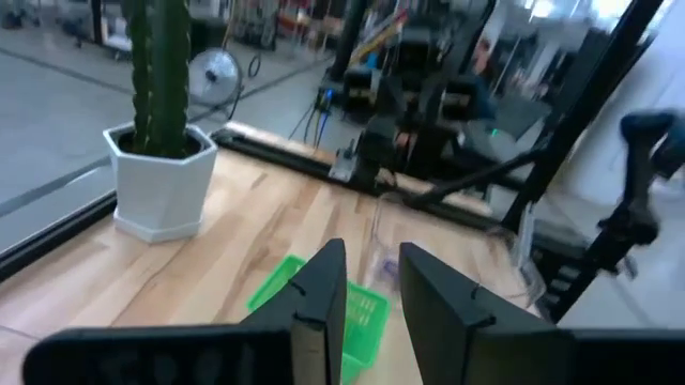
### Along the approach direction, how far must the gripper still advance to reach the small green basket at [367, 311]? Round it. Say it as you would aloud.
twenty-nine centimetres

### In the gripper's camera frame: up or down to point at the small green basket?
down

